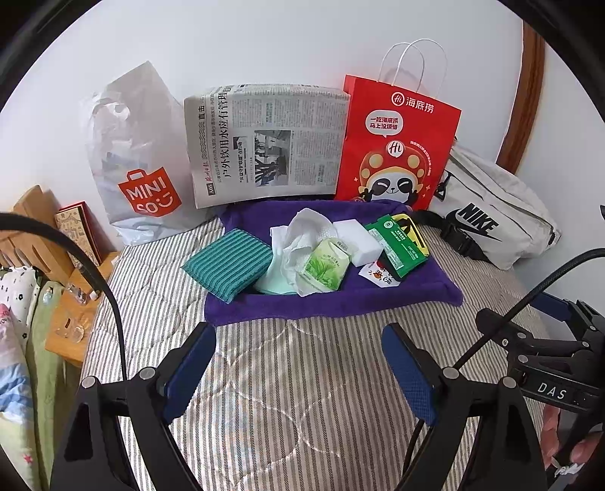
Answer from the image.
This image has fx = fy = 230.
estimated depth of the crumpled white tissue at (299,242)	13 inches.
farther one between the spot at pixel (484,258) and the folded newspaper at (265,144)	The spot at pixel (484,258).
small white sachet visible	1.
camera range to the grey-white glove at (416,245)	Not visible.
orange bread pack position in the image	Not in this picture.
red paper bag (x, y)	(397,144)
